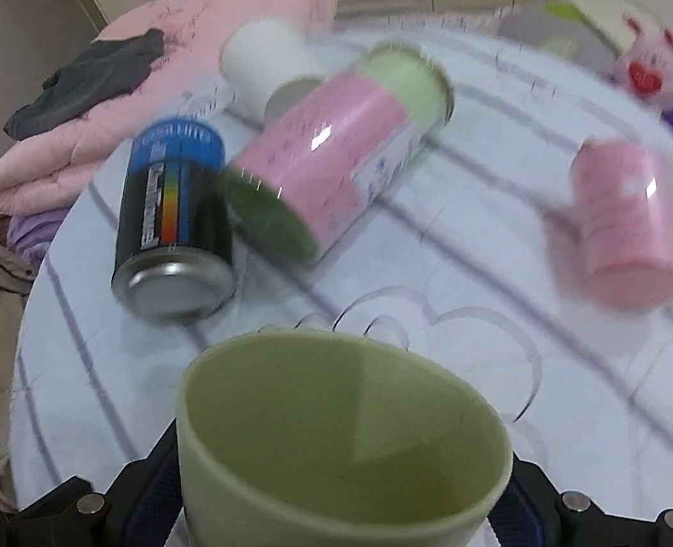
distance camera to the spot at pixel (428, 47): 31.5 centimetres
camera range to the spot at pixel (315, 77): 23.5 centimetres
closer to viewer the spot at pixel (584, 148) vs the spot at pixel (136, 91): the spot at pixel (584, 148)
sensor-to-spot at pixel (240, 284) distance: 21.6 centimetres
